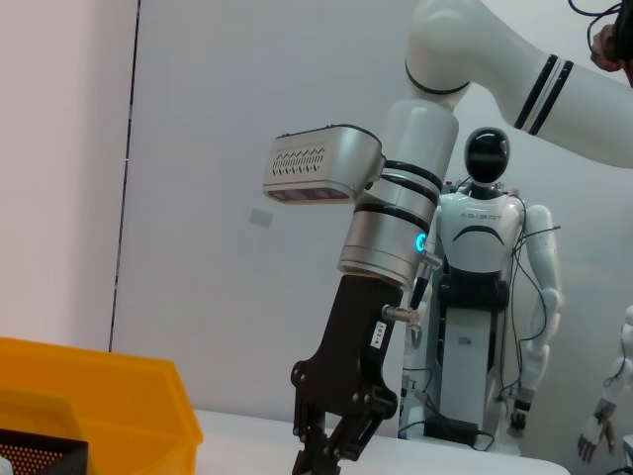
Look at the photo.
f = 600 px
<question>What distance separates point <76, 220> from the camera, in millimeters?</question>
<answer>around 737 millimeters</answer>
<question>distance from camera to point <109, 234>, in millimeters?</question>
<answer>around 803 millimeters</answer>
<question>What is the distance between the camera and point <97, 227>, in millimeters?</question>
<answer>around 775 millimeters</answer>
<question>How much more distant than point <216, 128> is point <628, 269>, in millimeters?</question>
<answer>around 1643 millimeters</answer>
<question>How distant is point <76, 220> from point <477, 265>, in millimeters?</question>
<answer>around 1748 millimeters</answer>
